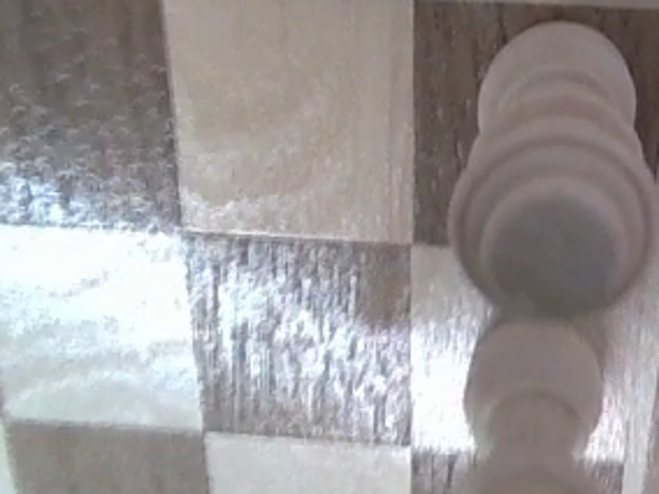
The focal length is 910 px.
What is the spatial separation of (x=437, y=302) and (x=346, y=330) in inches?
0.51

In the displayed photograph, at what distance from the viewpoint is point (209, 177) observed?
0.389 ft

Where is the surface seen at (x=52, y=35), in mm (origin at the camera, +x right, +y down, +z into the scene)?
(-33, -25, 116)

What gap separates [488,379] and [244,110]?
45 mm

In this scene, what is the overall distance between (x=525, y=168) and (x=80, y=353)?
0.09 meters

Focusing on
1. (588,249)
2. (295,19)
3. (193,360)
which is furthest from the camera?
(193,360)

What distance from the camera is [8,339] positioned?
13.5 cm

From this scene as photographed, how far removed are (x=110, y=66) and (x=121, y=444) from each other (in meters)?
0.06

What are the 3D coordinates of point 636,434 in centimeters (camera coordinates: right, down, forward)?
(4.2, 2.6, 11.9)

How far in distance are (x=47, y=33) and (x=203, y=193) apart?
2.6 centimetres

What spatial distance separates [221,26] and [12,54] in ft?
0.09

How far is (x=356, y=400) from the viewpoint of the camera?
0.13 meters

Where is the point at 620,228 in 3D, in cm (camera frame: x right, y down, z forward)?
(2.0, -0.1, 6.0)

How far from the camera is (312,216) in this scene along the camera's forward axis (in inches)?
4.62

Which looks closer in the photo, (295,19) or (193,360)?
(295,19)

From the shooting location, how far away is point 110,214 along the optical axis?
0.12 m

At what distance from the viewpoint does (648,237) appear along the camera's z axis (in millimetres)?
62

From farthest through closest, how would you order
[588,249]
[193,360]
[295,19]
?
[193,360] → [295,19] → [588,249]

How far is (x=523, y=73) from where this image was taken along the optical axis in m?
0.09

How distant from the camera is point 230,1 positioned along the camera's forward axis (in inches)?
4.30

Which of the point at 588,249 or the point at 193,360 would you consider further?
the point at 193,360

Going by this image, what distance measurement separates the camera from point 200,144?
117 millimetres
